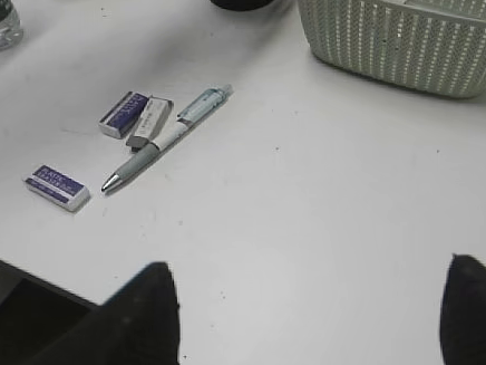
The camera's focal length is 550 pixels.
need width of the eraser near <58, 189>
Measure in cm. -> About 2.2 cm, judging by the image.
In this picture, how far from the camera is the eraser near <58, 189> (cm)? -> Close to 40.5 cm.
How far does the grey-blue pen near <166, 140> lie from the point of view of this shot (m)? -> Approximately 0.442 m.
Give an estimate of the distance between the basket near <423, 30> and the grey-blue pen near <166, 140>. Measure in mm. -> Roughly 221 mm.
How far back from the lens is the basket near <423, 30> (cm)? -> Estimated at 42.9 cm.
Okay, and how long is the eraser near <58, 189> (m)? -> close to 0.046 m
